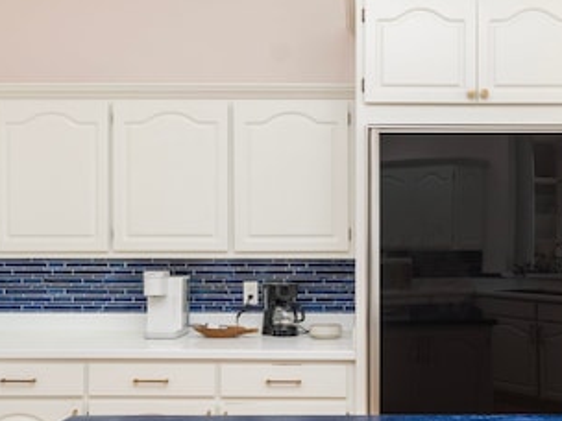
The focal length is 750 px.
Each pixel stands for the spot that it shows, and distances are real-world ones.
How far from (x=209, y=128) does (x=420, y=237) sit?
1.14 meters

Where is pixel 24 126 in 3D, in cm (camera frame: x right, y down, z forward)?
(-111, -36, 352)

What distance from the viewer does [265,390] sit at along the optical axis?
3.03 m

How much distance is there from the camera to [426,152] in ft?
9.35

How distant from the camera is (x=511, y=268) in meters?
2.74

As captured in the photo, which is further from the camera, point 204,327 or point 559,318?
point 204,327

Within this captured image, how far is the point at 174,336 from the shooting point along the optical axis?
136 inches

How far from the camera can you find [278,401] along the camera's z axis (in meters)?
3.03

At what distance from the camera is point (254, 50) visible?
12.4 ft

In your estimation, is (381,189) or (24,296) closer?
(381,189)

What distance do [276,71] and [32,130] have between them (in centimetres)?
114

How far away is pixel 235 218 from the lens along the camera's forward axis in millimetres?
3378

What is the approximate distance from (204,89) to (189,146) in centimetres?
26

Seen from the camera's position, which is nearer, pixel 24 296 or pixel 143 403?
pixel 143 403

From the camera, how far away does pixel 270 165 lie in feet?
11.1

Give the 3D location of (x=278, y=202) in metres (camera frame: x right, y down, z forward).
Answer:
(-0.01, -0.03, 3.36)

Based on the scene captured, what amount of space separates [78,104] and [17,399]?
1291 mm

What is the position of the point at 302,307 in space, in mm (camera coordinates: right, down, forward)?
(106, 469, 3629)

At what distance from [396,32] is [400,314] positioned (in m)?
1.10

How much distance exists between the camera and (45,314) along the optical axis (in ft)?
12.4

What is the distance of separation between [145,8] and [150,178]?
0.95 metres
